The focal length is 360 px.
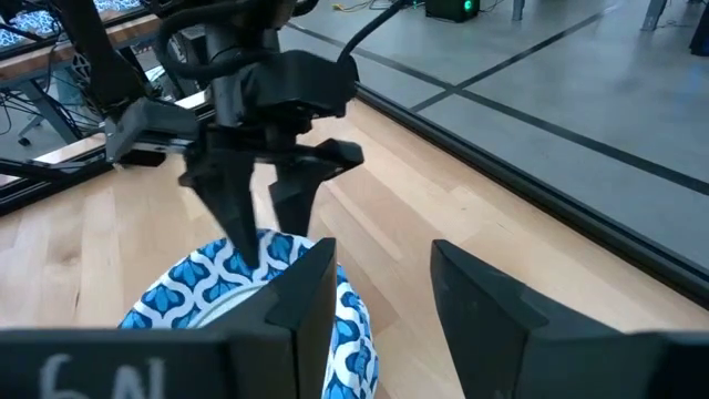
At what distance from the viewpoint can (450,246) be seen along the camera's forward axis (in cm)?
10.1

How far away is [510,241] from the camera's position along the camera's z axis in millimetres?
369

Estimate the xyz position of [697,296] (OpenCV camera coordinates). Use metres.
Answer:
(0.276, 0.078, 0.286)

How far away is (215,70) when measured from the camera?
248 mm

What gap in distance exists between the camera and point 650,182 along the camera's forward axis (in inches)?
62.21

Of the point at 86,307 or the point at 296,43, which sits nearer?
the point at 86,307

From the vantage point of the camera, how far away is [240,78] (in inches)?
9.92

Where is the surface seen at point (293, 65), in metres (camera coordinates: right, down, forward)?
(-0.040, -0.086, 0.229)

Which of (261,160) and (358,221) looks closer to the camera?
(261,160)

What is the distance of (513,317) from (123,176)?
27.62 inches

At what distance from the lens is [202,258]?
28.8 centimetres

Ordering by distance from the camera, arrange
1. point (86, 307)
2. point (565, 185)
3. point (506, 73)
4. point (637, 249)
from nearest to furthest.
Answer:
point (637, 249), point (86, 307), point (565, 185), point (506, 73)

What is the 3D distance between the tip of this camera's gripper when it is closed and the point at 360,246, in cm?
30.3

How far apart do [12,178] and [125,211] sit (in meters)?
0.279

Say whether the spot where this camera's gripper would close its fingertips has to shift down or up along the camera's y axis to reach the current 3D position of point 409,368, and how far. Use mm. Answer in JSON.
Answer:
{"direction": "down", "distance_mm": 119}

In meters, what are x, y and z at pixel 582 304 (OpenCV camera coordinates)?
(0.193, 0.089, 0.300)

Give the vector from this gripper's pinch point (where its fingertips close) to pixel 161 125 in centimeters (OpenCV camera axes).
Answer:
(-12.5, -6.2, 10.2)

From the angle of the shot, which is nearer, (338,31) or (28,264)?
(28,264)

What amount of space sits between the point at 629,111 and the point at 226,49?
7.980 feet

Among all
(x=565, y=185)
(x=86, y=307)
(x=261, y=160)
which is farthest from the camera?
(x=565, y=185)

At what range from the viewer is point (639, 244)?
32.0 centimetres

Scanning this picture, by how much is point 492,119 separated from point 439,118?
32.5 cm

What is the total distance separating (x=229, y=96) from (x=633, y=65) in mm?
3021

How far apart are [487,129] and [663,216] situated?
96.6 cm

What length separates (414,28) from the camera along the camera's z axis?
3.834 metres

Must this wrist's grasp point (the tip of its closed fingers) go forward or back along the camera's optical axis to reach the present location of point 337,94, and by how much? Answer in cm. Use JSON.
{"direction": "forward", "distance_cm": 14.6}

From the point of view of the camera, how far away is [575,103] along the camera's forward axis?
2.168m
